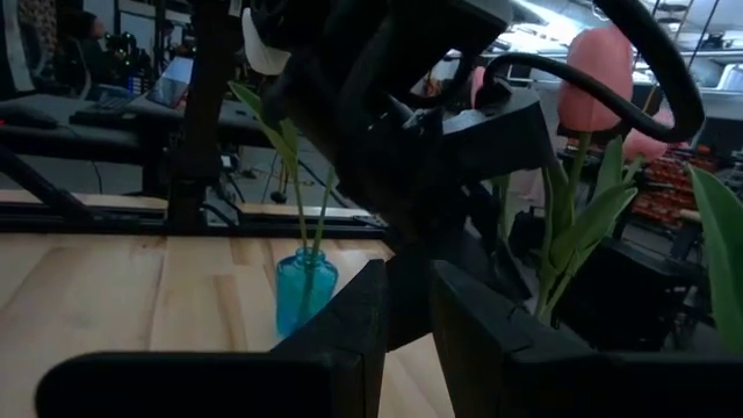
Always grabbing the rightmost remaining item in view, which of the blue vase seen at (x=293, y=267) or the broad green leaf seen at (x=610, y=172) gets picked second?
=> the blue vase
If you removed whichever of the blue vase seen at (x=293, y=267) or the broad green leaf seen at (x=610, y=172) is further right in the image, which would remain?
=> the blue vase
Using a depth slice that isolates whichever of the blue vase seen at (x=293, y=267) and the broad green leaf seen at (x=610, y=172) is nearer, would the slice contain the broad green leaf seen at (x=610, y=172)?
=> yes
Treating the picture as a map oriented with north at the top, which is further south: the broad green leaf seen at (x=610, y=172) or the blue vase seen at (x=293, y=267)?
=> the blue vase
Zoomed in at the bottom of this image and scrolling up, which of the broad green leaf seen at (x=610, y=172) or the blue vase seen at (x=293, y=267) comes into view first?
=> the blue vase
